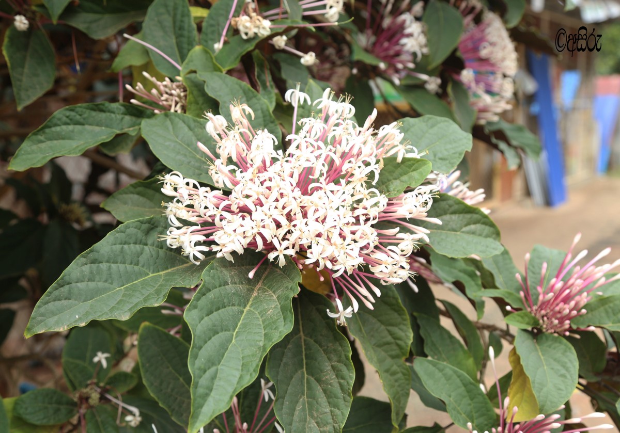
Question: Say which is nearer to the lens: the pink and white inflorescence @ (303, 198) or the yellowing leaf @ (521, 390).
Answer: the pink and white inflorescence

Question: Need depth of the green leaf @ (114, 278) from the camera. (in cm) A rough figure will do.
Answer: about 44 centimeters

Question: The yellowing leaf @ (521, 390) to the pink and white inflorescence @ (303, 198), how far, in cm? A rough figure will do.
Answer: about 21 centimeters

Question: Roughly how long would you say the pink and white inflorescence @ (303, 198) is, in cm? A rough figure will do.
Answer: about 17 centimeters

